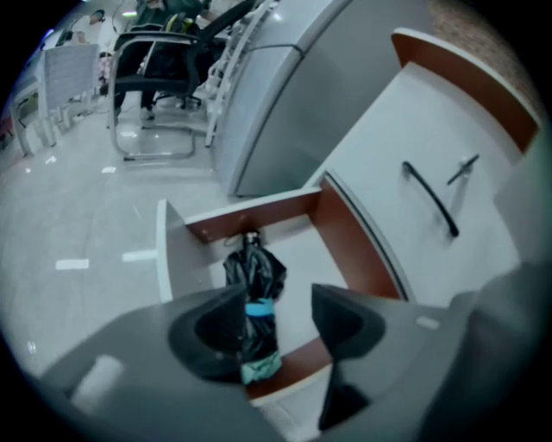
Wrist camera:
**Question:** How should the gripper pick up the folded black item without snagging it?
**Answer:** Grip it gently around its middle and lift it straight up, keeping it clear of the surrounding edges.

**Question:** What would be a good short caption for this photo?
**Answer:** Gripper over an open drawer

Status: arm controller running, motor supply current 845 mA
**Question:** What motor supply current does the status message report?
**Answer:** 845 mA

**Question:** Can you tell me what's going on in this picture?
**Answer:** A gripper reaches toward an open drawer holding a folded dark umbrella, with a chair and people in the background of a bright room.

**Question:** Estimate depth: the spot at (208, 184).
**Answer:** 64.4 centimetres.

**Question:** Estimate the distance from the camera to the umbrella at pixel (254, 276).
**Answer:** 20.5 centimetres.

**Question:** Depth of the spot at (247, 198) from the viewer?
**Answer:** 70.5 centimetres.

